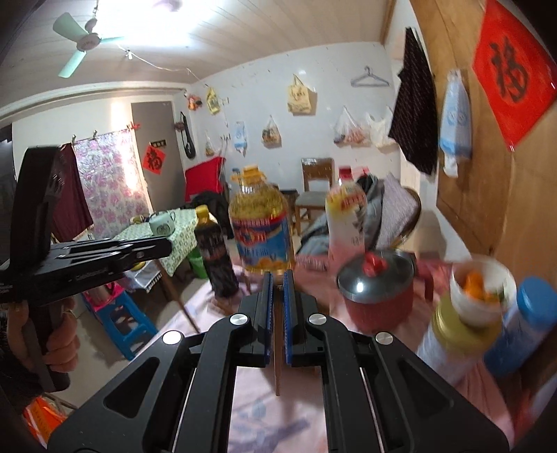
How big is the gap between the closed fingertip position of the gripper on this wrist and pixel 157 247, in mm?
120

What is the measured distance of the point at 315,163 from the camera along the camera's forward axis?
2413 mm

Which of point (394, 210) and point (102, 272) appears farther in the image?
point (394, 210)

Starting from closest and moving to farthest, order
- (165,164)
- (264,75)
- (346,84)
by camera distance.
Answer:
(346,84)
(264,75)
(165,164)

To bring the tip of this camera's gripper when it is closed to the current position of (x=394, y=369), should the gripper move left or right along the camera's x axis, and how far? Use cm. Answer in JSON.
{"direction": "right", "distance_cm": 3.4}

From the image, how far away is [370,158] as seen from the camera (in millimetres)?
2167

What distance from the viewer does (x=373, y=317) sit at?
1.166 feet

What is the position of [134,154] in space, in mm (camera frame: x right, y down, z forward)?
(-1793, -847, 2118)

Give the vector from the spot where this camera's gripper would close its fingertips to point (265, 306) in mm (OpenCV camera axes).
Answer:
(-7, 0, -39)

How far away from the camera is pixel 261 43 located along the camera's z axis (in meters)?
1.604

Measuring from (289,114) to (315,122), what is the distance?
332 mm

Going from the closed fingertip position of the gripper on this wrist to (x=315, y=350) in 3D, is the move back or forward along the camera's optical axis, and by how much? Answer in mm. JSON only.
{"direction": "back", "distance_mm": 64}

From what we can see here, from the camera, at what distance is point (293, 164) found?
252.8cm

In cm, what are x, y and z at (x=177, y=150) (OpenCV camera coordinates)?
(-153.4, -109.8, 283.9)

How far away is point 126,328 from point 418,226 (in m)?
2.471

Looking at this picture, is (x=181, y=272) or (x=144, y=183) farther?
(x=144, y=183)

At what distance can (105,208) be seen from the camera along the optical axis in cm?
177.5

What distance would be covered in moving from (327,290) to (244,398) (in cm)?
34.4

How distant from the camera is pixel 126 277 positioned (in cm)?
124.9

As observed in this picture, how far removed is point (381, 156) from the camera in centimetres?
211.5

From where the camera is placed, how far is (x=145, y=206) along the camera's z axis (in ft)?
7.655

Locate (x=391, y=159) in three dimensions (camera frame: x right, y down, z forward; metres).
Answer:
(1.254, -0.710, 2.077)

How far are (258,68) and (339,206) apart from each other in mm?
2513

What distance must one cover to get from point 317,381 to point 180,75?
301.7 centimetres

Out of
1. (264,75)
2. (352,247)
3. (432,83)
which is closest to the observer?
(352,247)

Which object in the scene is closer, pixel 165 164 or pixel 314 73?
pixel 314 73

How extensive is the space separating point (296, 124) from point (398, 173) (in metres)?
1.305
